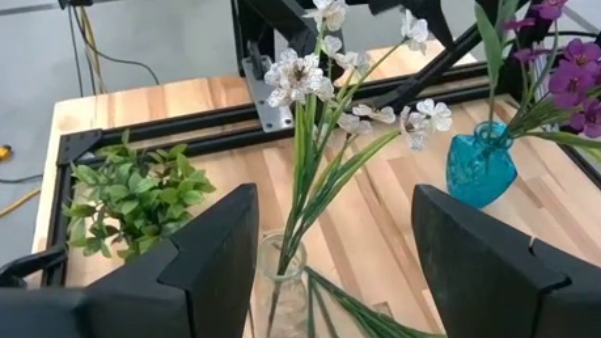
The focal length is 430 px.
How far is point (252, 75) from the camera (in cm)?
75.1
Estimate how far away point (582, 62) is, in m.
0.422
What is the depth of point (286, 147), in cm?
65.7
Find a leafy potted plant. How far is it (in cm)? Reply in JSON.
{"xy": [144, 187], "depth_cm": 41.8}
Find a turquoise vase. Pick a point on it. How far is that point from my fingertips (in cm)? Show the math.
Where the fingertips would meet: at (337, 203), depth ≈ 11.0 cm
Turquoise vase: at (482, 172), depth ≈ 53.2 cm
Ahead = object depth - fingertip depth = 53.2 - 11.0 = 42.2 cm
Right of the fingertips ≈ 22.2 cm
Down from the fingertips ≈ 3.6 cm
Distance = √(ahead² + right² + down²) = √(42.2² + 22.2² + 3.6²) = 47.8 cm
